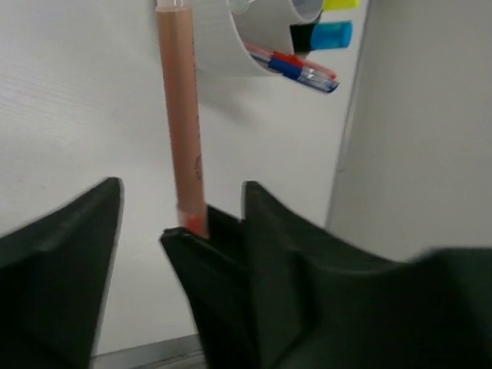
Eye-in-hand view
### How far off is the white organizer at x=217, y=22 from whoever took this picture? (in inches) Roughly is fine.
The white organizer at x=217, y=22 is at a depth of 11 in.

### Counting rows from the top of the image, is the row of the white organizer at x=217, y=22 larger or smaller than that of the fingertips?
The row number is smaller for the white organizer at x=217, y=22.

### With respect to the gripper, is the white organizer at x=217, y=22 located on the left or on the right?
In this image, the white organizer at x=217, y=22 sits on the gripper's right.

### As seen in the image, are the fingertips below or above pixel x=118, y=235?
The fingertips appear above pixel x=118, y=235 in the image.

